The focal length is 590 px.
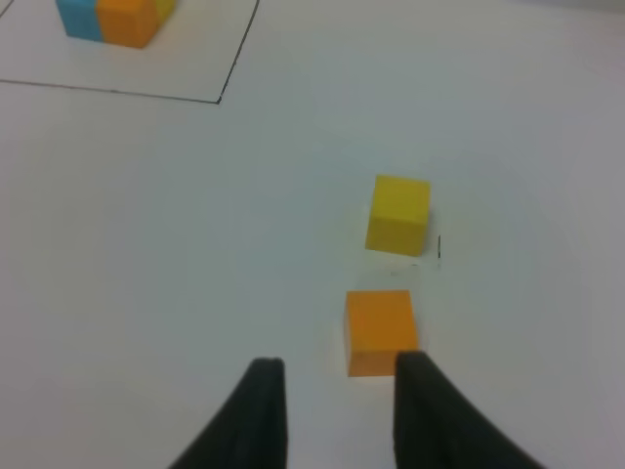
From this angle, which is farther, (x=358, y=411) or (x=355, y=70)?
(x=355, y=70)

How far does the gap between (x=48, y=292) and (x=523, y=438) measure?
37.2 centimetres

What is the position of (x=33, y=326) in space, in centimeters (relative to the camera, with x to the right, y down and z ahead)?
(-18.5, 6.0, 39.5)

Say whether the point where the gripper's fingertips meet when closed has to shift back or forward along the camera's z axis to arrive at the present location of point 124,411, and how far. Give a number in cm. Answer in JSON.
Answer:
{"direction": "back", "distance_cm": 2.4}

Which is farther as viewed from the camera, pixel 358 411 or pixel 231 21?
pixel 231 21

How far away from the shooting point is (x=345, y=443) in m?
0.354

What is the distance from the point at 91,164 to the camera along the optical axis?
0.489 meters

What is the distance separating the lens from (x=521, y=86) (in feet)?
1.871

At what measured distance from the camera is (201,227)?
1.484 ft

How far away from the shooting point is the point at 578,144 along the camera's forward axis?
52.3 centimetres

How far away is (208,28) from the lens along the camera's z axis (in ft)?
2.011

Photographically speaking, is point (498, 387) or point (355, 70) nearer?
point (498, 387)

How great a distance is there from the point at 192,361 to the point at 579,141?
0.378 meters

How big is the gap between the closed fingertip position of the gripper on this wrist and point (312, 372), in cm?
26.7

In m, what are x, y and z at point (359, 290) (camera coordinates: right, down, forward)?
(0.032, 0.039, 0.421)

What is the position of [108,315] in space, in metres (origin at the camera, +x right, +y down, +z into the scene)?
(-0.138, 0.054, 0.402)

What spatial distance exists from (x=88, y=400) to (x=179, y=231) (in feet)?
0.453

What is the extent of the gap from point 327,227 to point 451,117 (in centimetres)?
17.3

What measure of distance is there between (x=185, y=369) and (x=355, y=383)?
0.109m

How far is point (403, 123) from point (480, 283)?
0.575ft

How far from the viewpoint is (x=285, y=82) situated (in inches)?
22.21

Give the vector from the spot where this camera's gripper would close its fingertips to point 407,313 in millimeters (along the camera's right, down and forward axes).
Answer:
(55, 18, 248)

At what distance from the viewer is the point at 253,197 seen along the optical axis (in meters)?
0.472

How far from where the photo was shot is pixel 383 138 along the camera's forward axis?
0.520 metres

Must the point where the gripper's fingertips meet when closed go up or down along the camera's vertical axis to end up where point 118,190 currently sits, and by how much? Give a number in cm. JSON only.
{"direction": "up", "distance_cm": 6.6}

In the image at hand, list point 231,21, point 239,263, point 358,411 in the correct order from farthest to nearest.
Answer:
point 231,21 → point 239,263 → point 358,411

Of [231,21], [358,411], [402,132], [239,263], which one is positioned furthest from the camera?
[231,21]
